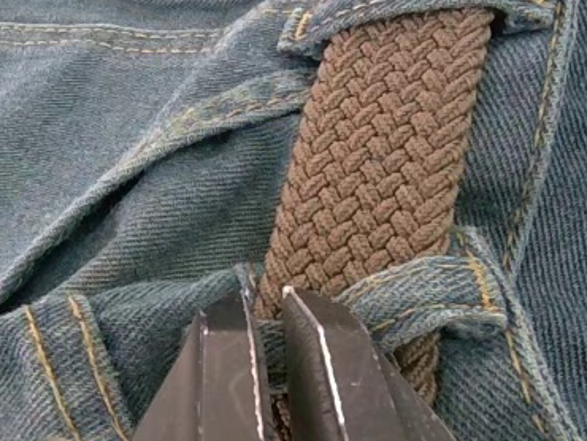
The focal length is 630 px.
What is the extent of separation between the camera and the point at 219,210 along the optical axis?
110 mm

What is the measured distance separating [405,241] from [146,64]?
75 mm

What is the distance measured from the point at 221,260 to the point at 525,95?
0.06 metres

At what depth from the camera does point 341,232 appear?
9.7cm

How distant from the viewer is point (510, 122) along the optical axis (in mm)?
107

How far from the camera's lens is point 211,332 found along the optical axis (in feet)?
0.24

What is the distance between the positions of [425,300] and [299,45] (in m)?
0.06

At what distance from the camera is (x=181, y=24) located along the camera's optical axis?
0.14m

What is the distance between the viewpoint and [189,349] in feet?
0.23

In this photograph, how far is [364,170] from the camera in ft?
0.33

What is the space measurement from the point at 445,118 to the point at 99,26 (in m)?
0.09

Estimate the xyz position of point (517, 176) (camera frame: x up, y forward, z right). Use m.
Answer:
(0.007, 0.106, 0.036)

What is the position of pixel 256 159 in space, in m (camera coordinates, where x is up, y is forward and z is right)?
(0.011, 0.113, -0.007)

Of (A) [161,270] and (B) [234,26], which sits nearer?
(A) [161,270]

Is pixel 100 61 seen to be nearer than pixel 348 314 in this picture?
No

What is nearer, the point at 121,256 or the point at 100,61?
the point at 121,256

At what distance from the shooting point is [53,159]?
0.421 ft

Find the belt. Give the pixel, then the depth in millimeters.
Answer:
(392, 132), 104 millimeters
